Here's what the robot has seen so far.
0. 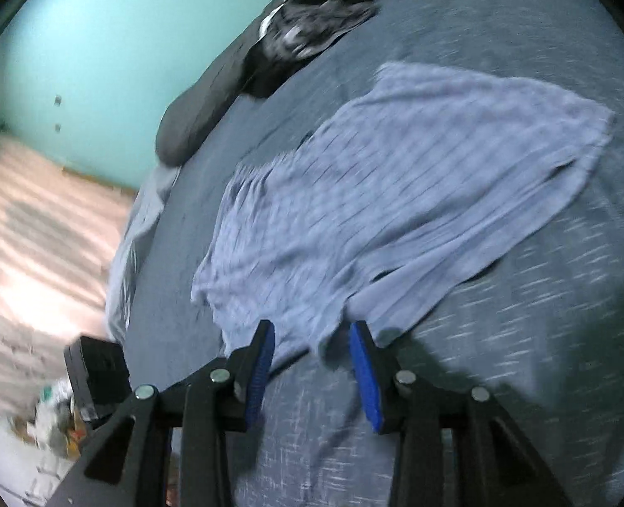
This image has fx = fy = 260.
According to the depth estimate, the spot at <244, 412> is 65 millimeters from the camera.
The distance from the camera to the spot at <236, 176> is 421 millimeters.
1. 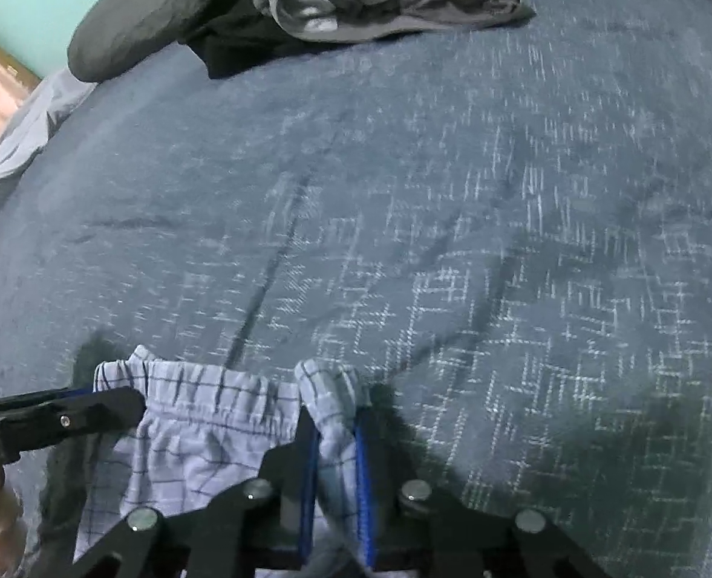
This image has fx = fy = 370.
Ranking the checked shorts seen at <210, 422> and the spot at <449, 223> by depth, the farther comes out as the spot at <449, 223>.
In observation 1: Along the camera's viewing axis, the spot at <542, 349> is 124 millimeters out.
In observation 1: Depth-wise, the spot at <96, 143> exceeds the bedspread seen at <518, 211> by 317 millimeters.
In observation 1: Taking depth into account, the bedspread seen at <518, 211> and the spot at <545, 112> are 84 millimeters apart.
